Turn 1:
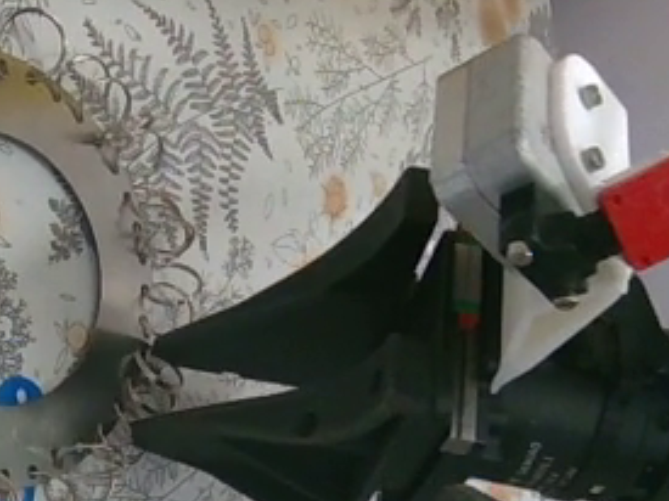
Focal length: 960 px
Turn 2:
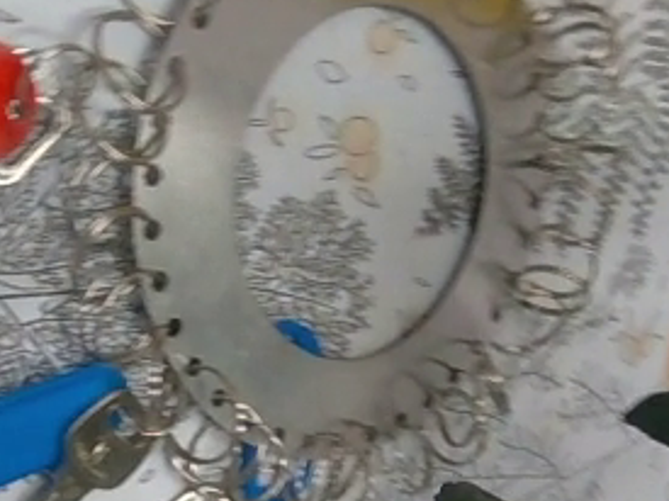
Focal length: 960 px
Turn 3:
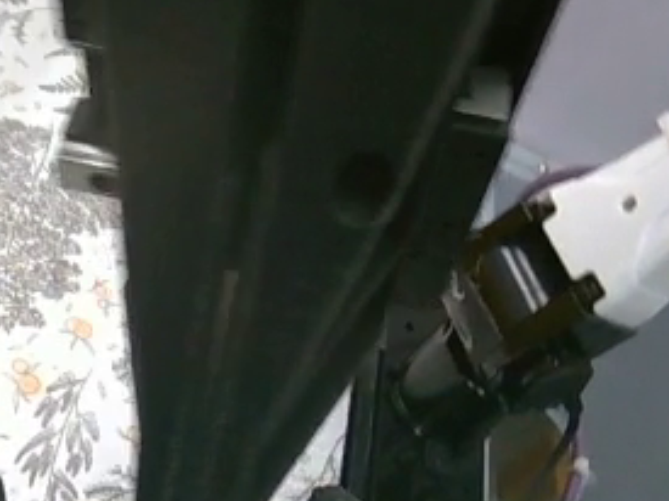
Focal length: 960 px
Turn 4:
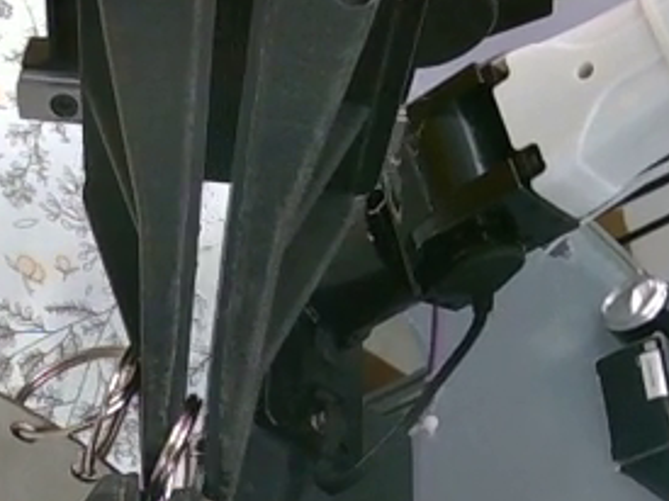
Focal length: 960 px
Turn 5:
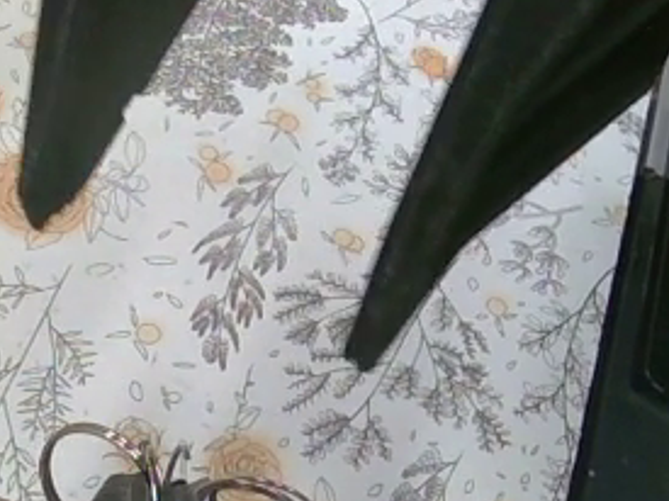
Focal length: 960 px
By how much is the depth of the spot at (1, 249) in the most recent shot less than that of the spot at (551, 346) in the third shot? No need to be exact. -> 11 centimeters
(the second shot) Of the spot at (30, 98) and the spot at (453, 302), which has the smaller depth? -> The spot at (30, 98)
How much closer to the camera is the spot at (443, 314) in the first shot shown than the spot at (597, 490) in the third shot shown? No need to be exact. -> 34 centimeters
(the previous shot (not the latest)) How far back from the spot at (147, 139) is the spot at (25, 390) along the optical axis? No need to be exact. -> About 19 centimeters
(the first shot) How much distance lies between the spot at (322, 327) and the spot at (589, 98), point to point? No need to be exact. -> About 11 centimeters
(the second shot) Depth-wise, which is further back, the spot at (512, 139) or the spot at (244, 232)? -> The spot at (512, 139)
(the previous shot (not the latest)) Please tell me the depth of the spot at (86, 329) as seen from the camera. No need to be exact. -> About 39 centimeters
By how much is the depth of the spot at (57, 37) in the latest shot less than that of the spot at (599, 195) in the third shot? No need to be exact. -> 31 centimeters
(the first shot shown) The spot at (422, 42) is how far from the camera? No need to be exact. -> About 56 centimeters
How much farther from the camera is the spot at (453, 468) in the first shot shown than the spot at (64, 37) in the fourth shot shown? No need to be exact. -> 8 centimeters
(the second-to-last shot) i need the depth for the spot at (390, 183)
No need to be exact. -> About 47 centimeters
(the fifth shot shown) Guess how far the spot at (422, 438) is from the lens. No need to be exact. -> About 36 centimeters
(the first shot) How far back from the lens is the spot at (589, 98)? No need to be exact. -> About 24 centimeters
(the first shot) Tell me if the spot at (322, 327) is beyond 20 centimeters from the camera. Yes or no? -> Yes
